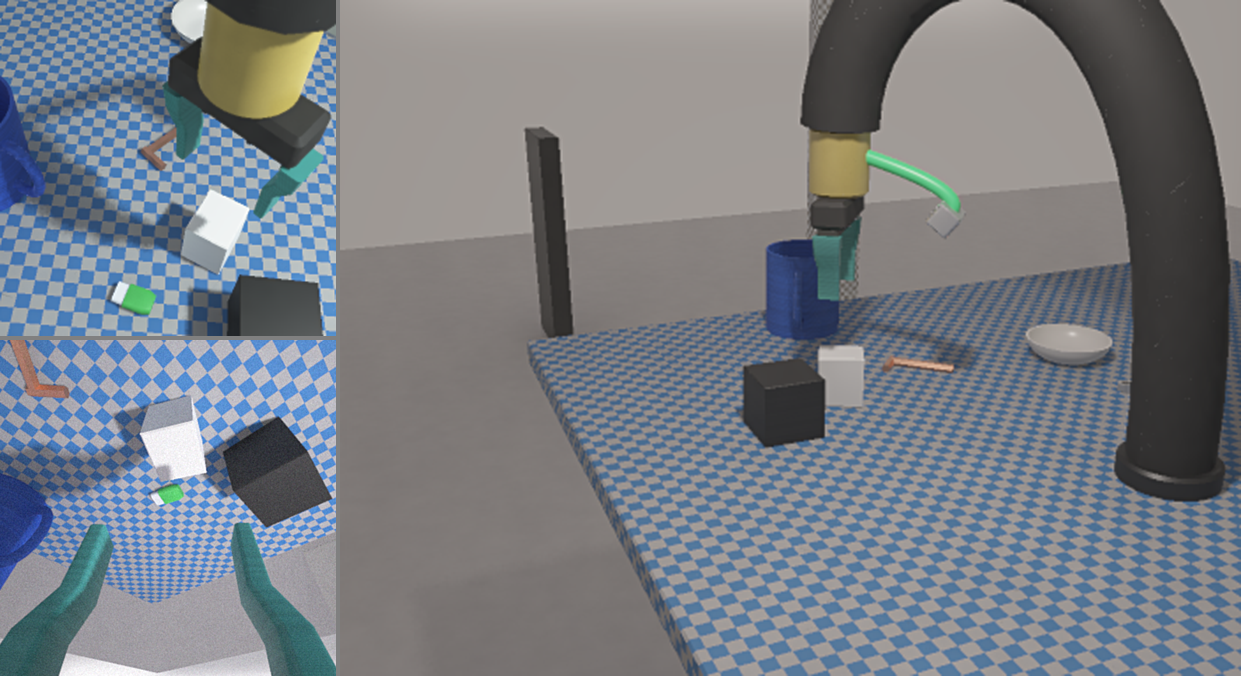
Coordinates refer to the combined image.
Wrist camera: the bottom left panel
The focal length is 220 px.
i need the depth for the hex key
(Unit: millimeters)
Answer: About 156 mm
i need the depth for the plug
(Unit: millimeters)
Answer: About 247 mm
i need the depth for the block at <174, 439>
(Unit: millimeters)
Answer: About 155 mm
